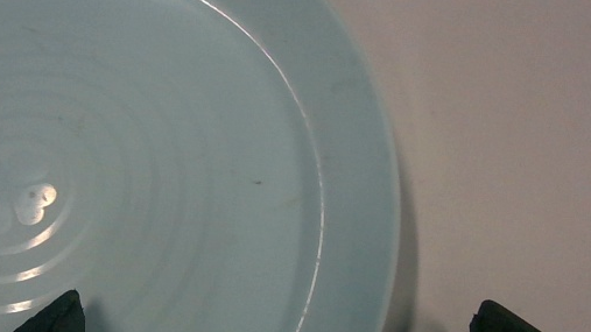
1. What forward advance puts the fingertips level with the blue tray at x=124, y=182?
2.9cm
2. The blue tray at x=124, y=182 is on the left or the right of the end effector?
Left
